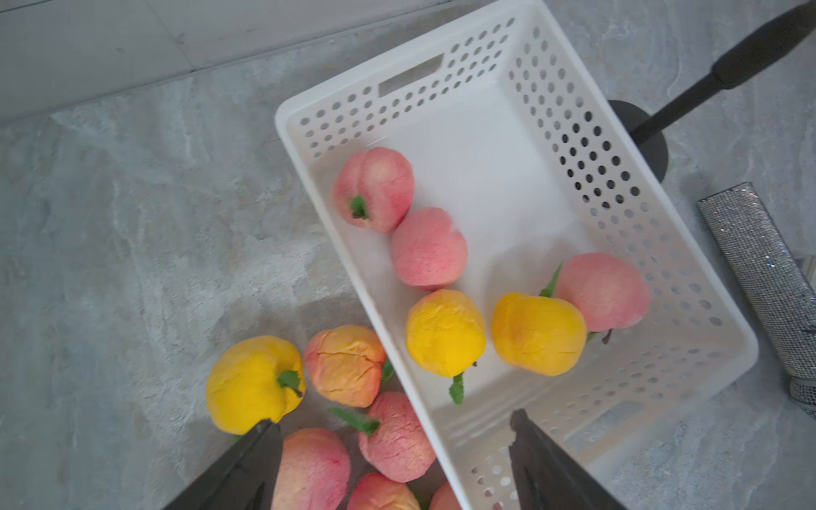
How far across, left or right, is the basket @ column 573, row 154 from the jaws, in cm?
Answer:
right 17.1 cm
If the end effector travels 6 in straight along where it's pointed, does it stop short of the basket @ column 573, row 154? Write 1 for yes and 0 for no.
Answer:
1
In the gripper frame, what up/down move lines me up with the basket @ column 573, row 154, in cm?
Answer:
up 5.2 cm
